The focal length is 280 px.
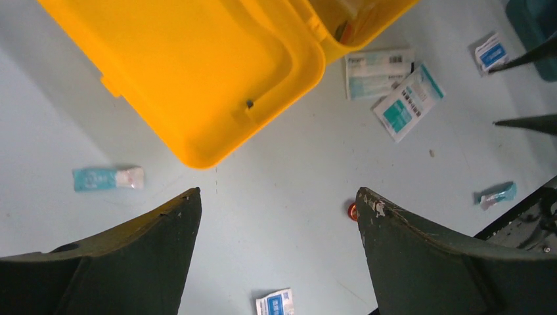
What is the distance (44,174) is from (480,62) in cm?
58.1

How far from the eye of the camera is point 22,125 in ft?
0.979

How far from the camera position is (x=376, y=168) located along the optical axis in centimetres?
38.8

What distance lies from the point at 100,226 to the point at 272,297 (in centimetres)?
22.7

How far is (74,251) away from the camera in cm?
6.9

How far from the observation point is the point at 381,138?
1.267ft

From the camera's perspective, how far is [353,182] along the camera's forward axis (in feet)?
1.255

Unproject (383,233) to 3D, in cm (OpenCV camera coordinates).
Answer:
(4.0, 2.9, 10.9)

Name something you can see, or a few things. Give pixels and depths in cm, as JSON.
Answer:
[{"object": "lid", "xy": [197, 73], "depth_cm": 25.9}]

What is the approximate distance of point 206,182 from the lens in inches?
13.47

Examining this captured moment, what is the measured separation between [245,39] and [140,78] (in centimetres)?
10.2

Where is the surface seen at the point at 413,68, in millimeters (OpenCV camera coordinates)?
(182, -123, 386)

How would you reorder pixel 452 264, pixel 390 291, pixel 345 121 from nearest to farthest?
pixel 452 264 → pixel 390 291 → pixel 345 121

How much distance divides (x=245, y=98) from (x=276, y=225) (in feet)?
0.580

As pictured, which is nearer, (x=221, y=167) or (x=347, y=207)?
(x=221, y=167)

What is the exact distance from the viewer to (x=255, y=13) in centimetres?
24.4

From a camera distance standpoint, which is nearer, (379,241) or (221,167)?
(379,241)

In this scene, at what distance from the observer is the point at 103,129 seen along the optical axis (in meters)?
0.315
